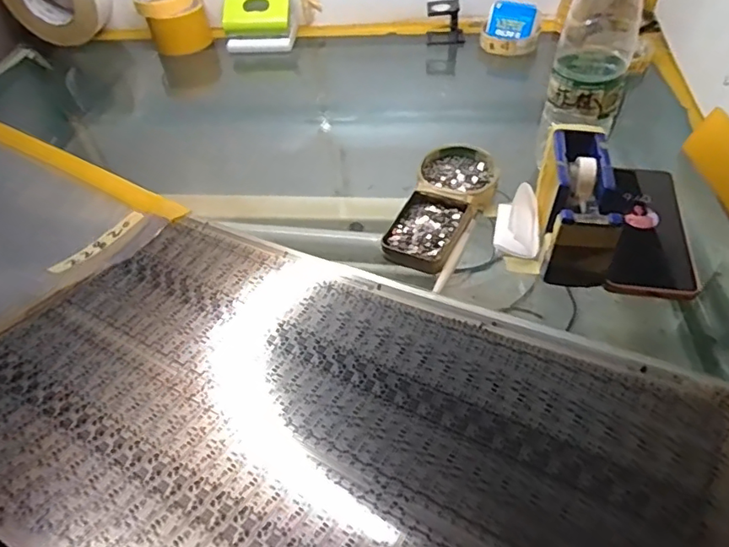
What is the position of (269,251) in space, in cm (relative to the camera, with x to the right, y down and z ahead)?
(-8.9, -2.1, 50.6)

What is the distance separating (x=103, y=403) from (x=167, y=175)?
791 mm

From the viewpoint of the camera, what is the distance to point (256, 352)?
435mm

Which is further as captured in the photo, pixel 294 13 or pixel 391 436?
pixel 294 13

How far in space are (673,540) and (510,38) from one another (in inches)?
26.35

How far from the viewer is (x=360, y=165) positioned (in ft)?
4.089

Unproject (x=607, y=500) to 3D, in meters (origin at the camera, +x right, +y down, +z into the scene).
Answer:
(0.141, 0.131, 0.313)

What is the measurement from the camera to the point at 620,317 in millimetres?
659

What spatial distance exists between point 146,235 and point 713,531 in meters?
0.506

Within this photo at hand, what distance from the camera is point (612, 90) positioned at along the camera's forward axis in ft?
1.599

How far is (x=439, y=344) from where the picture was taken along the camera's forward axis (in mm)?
402

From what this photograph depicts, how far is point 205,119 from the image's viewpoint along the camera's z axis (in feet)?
3.312

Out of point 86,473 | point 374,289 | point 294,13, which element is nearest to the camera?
point 86,473

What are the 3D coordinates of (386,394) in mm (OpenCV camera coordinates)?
(16, 89, 395)

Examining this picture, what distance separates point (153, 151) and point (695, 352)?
959 millimetres

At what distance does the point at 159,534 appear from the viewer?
0.316m

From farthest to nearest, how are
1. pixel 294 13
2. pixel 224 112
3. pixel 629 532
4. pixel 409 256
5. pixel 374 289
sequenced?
pixel 224 112
pixel 294 13
pixel 409 256
pixel 374 289
pixel 629 532

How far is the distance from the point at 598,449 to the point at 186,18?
80.6cm

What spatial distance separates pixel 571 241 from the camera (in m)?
0.423

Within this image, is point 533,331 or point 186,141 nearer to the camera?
point 533,331

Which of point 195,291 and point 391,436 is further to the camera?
point 195,291

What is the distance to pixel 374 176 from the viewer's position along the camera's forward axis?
1.252 meters

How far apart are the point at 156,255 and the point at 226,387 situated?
0.176m
